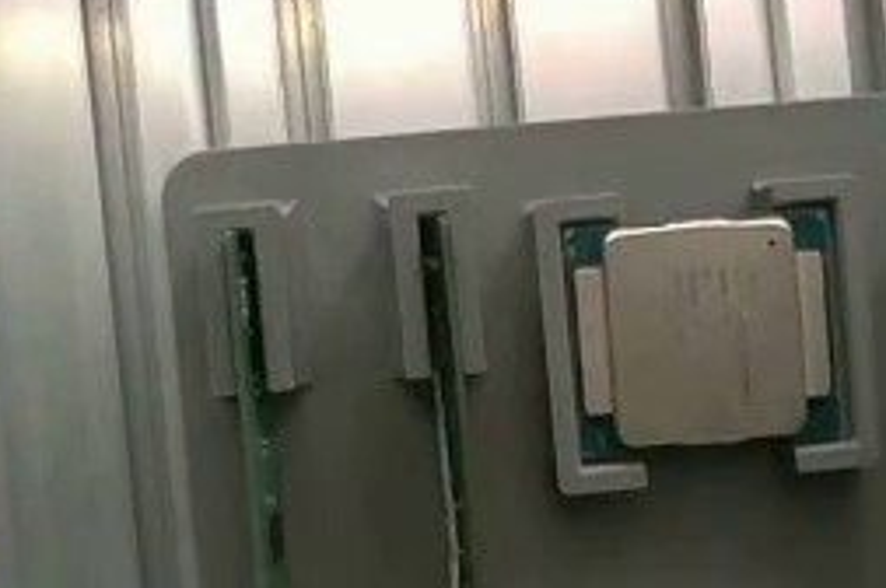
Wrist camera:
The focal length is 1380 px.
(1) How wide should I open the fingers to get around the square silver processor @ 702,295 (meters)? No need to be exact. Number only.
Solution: 0.04
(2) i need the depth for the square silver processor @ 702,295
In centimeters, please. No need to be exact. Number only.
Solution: 27
